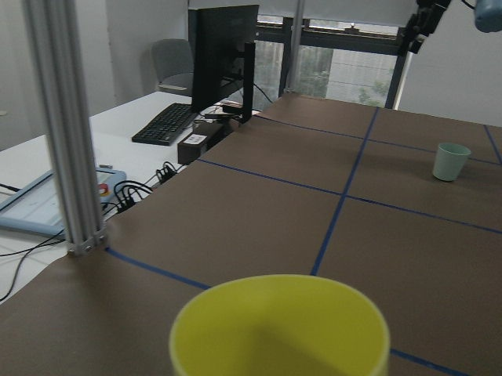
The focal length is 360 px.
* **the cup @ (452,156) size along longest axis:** 10 centimetres
